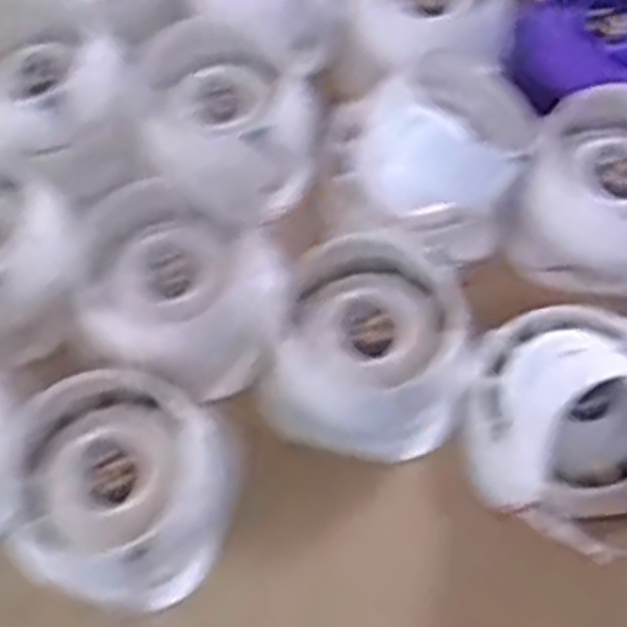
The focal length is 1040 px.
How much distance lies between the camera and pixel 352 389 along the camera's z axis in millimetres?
697

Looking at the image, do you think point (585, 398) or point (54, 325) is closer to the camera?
point (585, 398)

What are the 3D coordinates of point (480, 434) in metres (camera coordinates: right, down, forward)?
(0.112, 0.080, 0.703)

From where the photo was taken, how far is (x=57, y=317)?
0.749 m

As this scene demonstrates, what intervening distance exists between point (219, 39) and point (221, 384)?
262mm

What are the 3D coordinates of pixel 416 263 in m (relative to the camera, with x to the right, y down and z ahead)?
(0.070, -0.034, 0.710)

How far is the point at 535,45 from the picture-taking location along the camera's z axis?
0.793 meters

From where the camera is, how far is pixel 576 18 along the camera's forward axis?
2.572ft

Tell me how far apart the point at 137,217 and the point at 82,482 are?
0.192 meters

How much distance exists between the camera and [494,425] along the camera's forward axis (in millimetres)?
692

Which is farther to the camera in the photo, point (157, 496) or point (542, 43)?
point (542, 43)

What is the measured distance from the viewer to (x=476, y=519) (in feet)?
2.444

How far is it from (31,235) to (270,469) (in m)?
0.238

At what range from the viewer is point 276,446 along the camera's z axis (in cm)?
75.4

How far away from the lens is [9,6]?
792 millimetres

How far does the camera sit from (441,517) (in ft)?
2.471

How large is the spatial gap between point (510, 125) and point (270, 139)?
0.178m

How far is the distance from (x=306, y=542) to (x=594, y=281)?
285mm

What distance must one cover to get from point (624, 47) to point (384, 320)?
0.301 metres

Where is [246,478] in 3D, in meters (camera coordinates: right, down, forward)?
(-0.048, 0.116, 0.763)

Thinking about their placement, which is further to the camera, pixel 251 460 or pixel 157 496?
pixel 251 460
